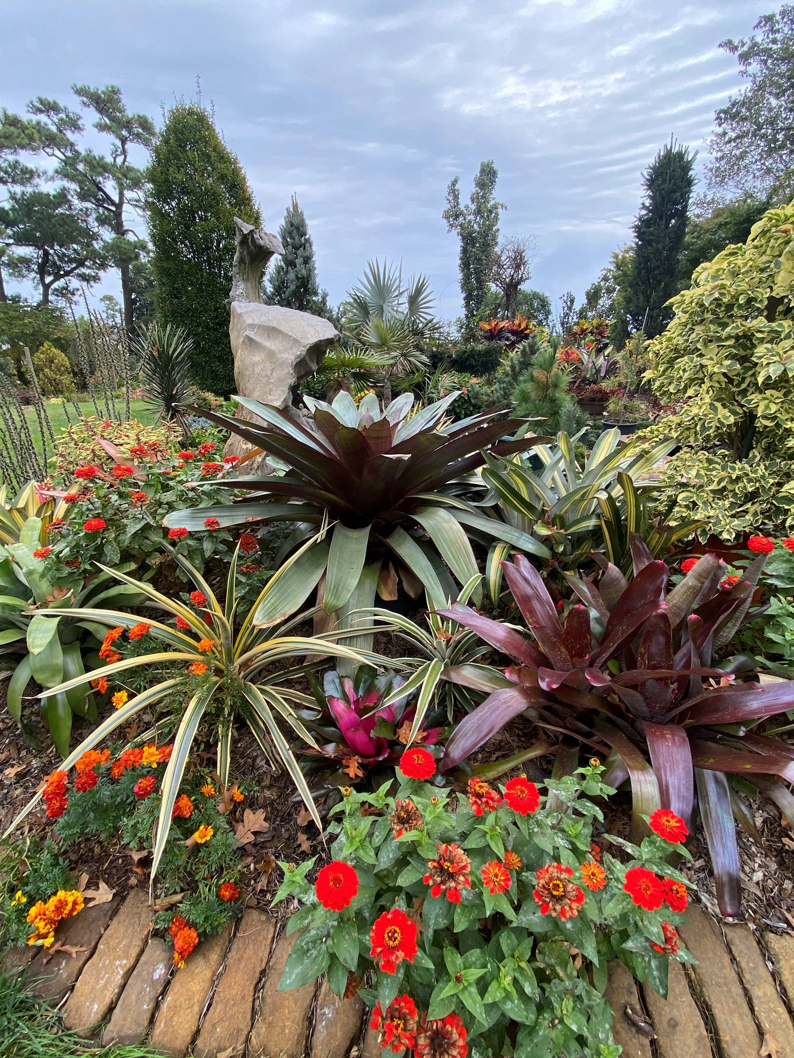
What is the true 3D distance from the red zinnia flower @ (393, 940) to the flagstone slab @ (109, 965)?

A straight line from the red zinnia flower @ (393, 940) to the flagstone slab @ (109, 965) would be 41.6 cm long.

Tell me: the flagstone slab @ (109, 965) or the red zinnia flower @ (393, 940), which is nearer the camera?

Of the two, the flagstone slab @ (109, 965) and the red zinnia flower @ (393, 940), the one nearest the camera is the red zinnia flower.

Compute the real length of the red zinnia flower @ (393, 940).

Taking its longest dimension, the red zinnia flower @ (393, 940) measures about 6.5 cm.

